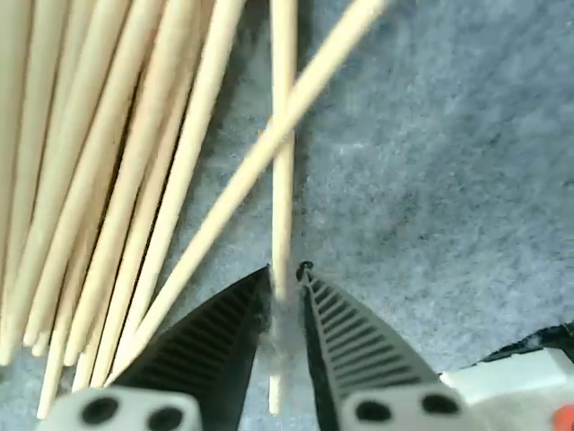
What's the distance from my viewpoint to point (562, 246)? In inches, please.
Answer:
5.8 inches
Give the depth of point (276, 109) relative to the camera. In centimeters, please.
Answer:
10.7 centimeters
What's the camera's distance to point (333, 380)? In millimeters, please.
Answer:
83 millimeters
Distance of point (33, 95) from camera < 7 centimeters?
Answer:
no
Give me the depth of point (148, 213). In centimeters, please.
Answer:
12.2 centimeters
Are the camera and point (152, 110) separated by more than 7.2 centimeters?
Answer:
yes
